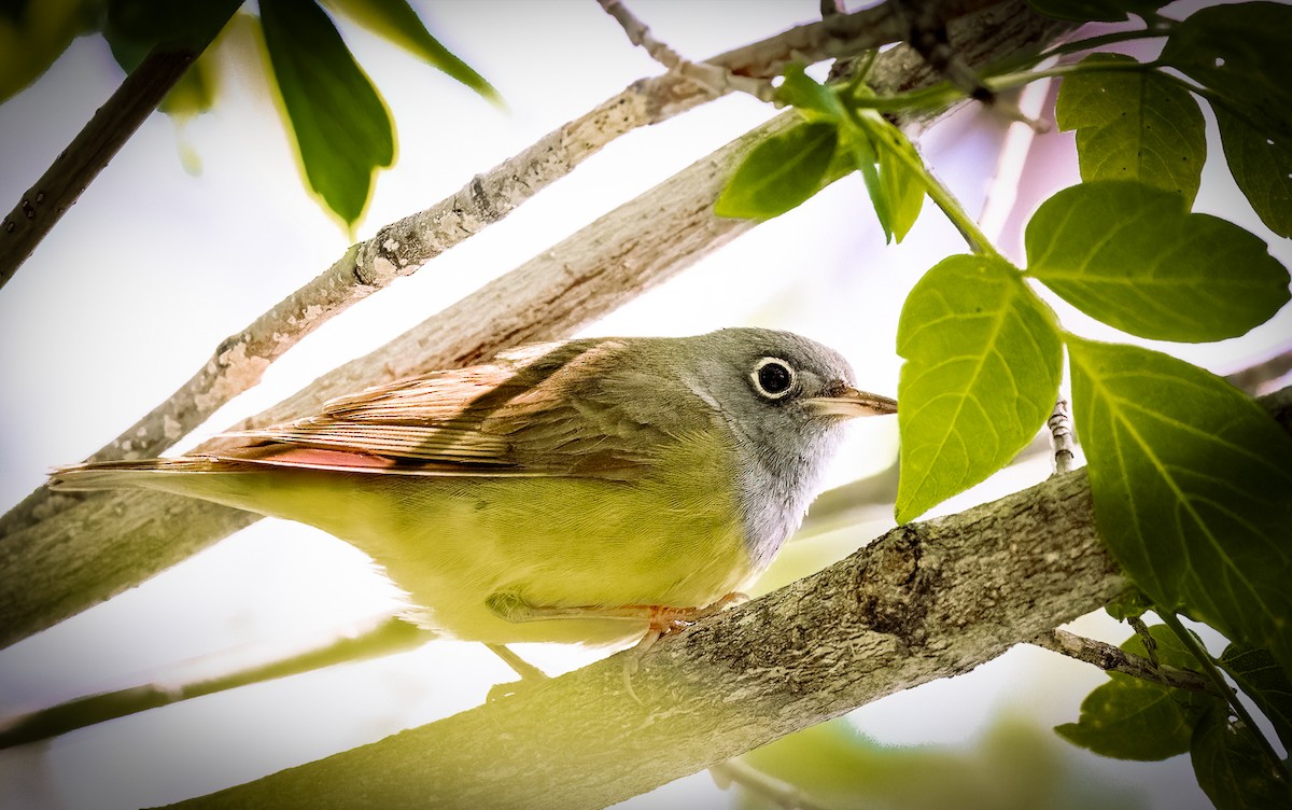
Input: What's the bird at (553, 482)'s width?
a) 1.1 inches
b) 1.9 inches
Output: b
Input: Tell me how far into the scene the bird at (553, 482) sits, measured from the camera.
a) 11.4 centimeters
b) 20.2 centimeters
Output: b
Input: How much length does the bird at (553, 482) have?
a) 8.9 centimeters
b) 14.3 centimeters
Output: b
